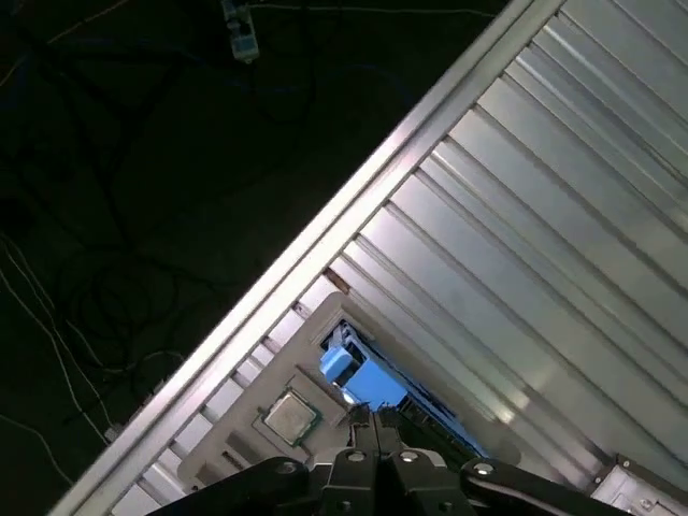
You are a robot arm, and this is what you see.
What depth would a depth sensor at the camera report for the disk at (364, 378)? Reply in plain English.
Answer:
Roughly 21.0 cm from the viewpoint.
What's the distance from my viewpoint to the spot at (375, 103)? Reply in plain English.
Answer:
Depth: 122.4 cm.
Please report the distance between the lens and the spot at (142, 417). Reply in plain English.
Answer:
Roughly 35.9 cm from the viewpoint.
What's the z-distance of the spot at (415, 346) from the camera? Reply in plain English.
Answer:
Looks like 37.1 cm.
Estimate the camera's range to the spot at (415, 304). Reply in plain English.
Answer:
Approximately 37.2 cm.
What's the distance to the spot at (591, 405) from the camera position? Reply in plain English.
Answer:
I'd estimate 37.2 cm.
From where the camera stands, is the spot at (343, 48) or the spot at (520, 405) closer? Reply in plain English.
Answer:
The spot at (520, 405) is closer to the camera.
